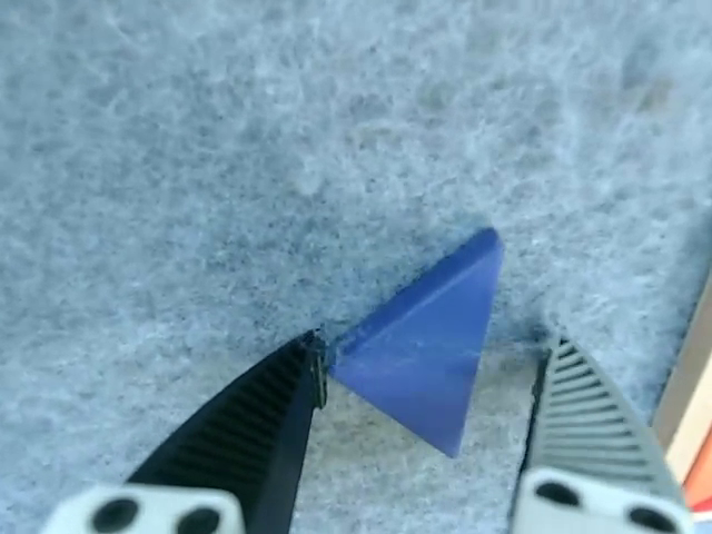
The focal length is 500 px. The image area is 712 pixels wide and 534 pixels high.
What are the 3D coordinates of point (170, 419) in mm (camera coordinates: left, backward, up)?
(42, -115, -34)

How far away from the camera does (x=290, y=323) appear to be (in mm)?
102

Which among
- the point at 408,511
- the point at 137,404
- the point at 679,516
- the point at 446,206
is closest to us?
the point at 679,516

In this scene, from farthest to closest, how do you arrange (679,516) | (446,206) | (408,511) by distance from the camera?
(408,511)
(446,206)
(679,516)

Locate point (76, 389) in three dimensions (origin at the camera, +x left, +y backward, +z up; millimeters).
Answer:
(59, -107, -25)

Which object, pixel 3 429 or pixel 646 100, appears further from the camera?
pixel 3 429

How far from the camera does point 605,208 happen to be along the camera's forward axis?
0.306 ft

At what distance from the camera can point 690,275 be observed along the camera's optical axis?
0.10 meters

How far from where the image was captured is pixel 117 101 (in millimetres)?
74

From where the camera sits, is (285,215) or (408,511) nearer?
(285,215)

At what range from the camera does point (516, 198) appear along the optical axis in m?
0.09

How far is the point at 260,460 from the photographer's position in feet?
0.29

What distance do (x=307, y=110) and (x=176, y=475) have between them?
61 millimetres

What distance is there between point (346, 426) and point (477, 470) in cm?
4.3

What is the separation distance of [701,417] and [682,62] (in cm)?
8.6

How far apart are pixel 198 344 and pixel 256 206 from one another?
0.03m

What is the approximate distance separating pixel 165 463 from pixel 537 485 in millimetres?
59

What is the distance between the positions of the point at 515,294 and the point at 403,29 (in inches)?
2.22

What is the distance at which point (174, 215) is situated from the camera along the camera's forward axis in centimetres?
8.5

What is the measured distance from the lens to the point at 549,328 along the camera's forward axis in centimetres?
11.0

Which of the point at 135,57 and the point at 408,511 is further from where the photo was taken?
the point at 408,511

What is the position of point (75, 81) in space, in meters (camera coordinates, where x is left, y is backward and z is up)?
(0.040, -0.072, 0.027)

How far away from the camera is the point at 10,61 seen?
0.227 ft
